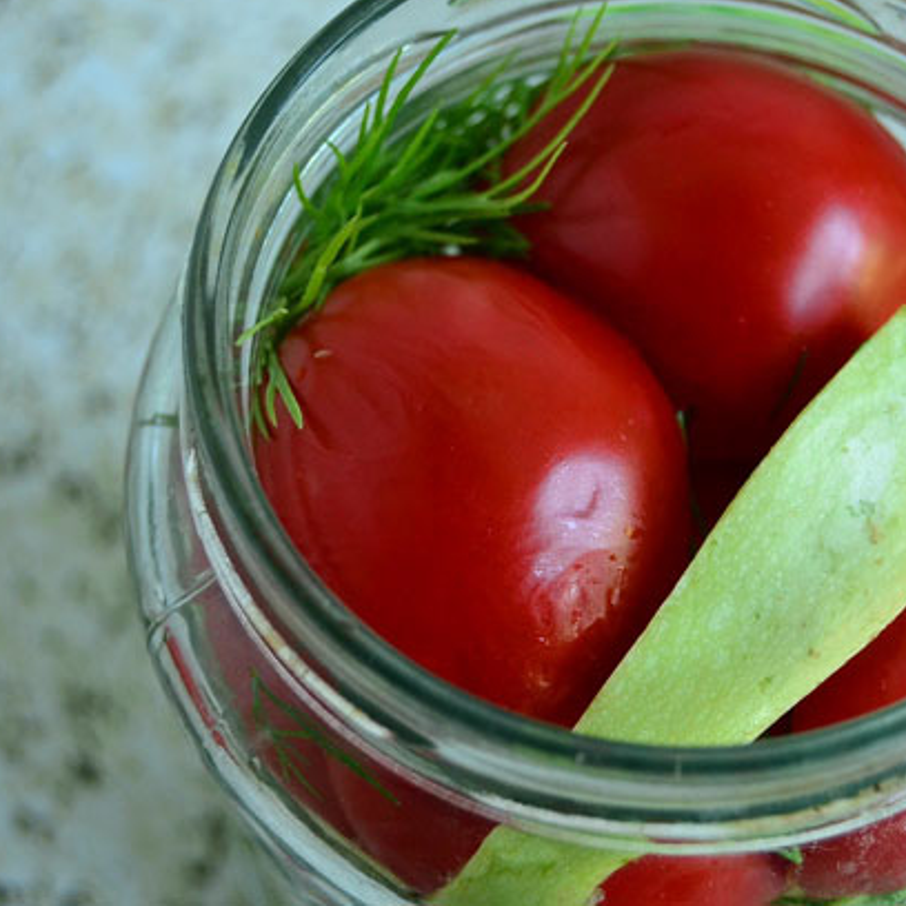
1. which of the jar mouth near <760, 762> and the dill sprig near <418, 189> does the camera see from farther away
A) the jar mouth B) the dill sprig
B
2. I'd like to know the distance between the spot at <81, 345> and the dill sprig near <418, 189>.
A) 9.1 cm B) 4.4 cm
A
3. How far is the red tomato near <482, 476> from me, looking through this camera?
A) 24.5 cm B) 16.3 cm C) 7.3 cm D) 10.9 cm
A
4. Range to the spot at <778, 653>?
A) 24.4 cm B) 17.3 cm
A
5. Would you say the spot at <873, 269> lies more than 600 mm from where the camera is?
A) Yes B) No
B
